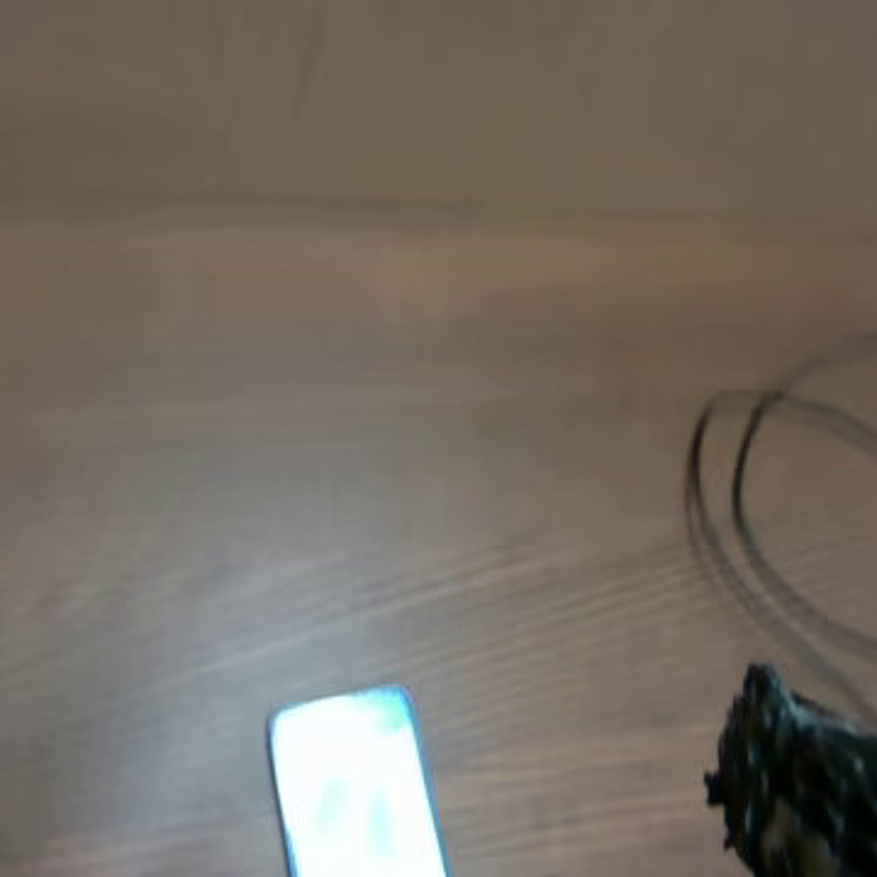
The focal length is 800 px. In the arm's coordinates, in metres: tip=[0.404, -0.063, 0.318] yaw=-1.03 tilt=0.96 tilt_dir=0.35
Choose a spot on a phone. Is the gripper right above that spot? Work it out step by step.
Phone: at (352, 788)
Going straight down, the gripper lands at: (178, 815)
Error right in the image ≈ 0.082 m
Error up in the image ≈ 0.014 m
Image right, in the arm's axes = (cos(yaw), sin(yaw)) = (cos(-1.03), sin(-1.03)) = (0.515, -0.857)
Image up, in the arm's axes = (-sin(yaw), cos(yaw)) = (0.857, 0.515)
Move = error right × image right + error up × image up = 0.082 × (0.515, -0.857) + 0.014 × (0.857, 0.515) = (0.054, -0.063) m
Target = tip + move = (0.404, -0.063) + (0.054, -0.063) = (0.458, -0.126) m
Distance to move = √(0.054² + (-0.063)²) = 0.083 m
Lined up (within 0.02 m)? 0.083 ≥ 0.02, so no
